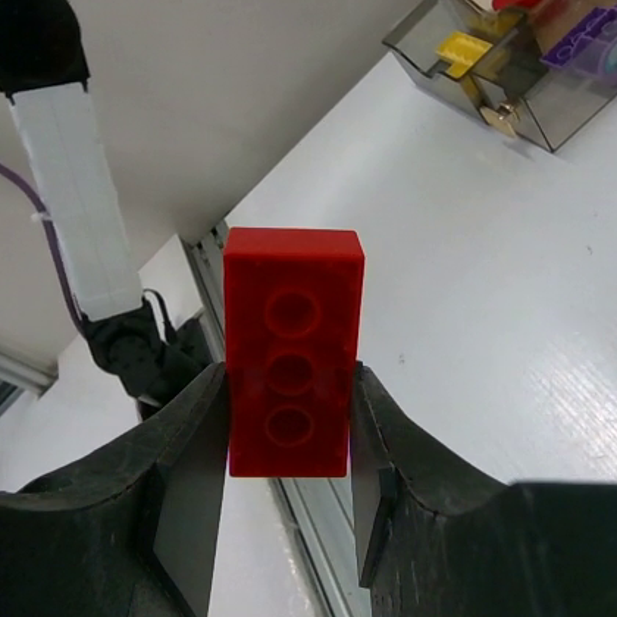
Q: What does the red lego near 291,279 measure across? Reply in plain English.
A: My estimate is 3.1 centimeters.
Q: What does the red lego near 291,279 measure lengthwise? Reply in plain English.
A: Best guess, 6.3 centimeters.
Q: Depth estimate for the red lego near 291,279, please. Reply in plain English.
A: Depth: 12.9 centimeters.
